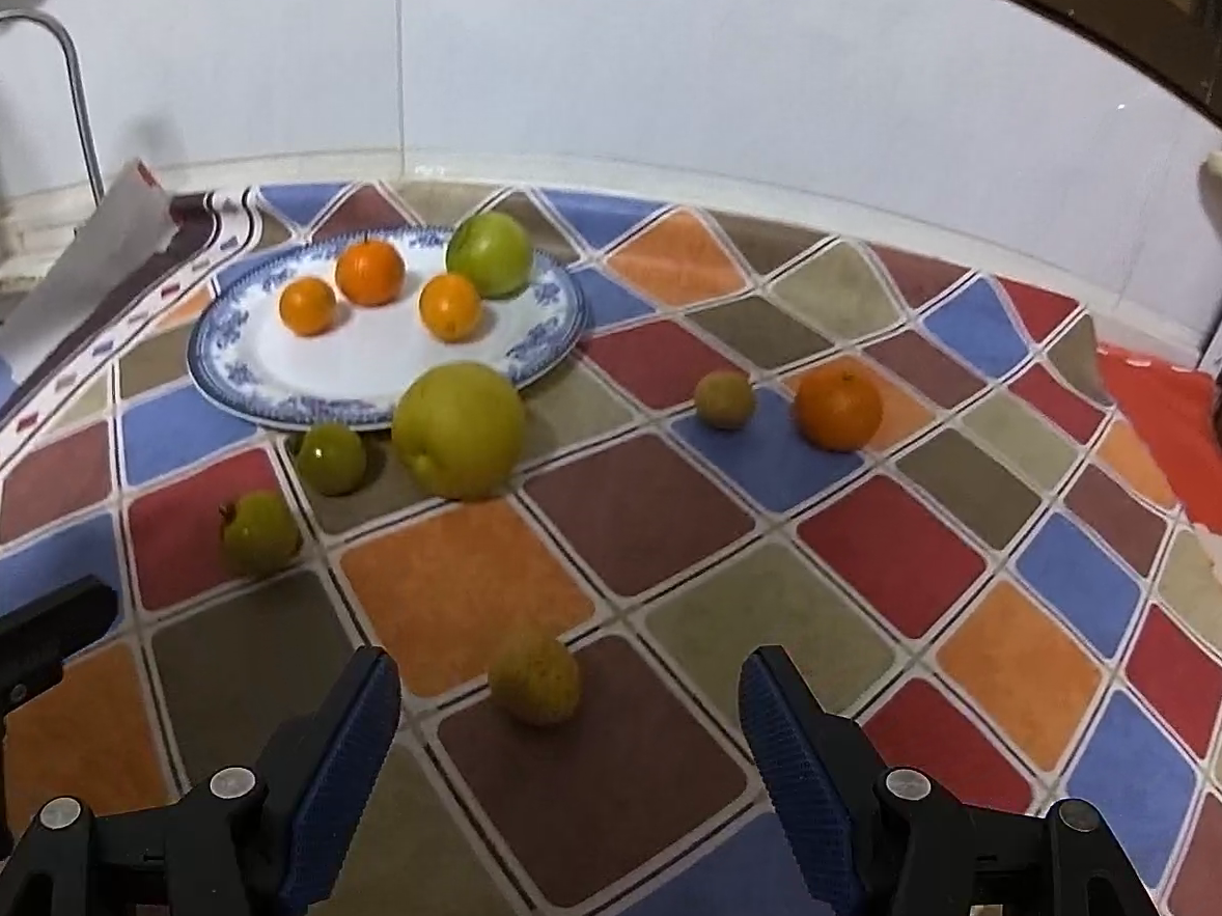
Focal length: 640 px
Tell me how far into the scene the small yellowish fruit at (x=535, y=679) sits, measured from the camera. Give it in cm. A rough figure will do.
17 cm
Before I do anything, I need to know how wide the big yellow-green pear-like fruit at (x=460, y=431) is. Give it in cm. A rough figure will do.
5 cm
Estimate how far from the lens the big yellow-green pear-like fruit at (x=460, y=431) is. Give it in cm. A rough figure will do.
22 cm
From this vantage point, how far off is the lone orange at (x=838, y=408) (cm)? A rough figure will do.
26 cm
Tell me if the small yellowish fruit at (x=535, y=679) is wider than 1 cm. Yes or no?
yes
I'd like the distance from the camera to the small brownish fruit at (x=724, y=399). Give it in cm. A rough figure will do.
27 cm
The green apple at (x=491, y=254) or the blue-rimmed plate at (x=250, y=382): which one is nearer the camera?
the blue-rimmed plate
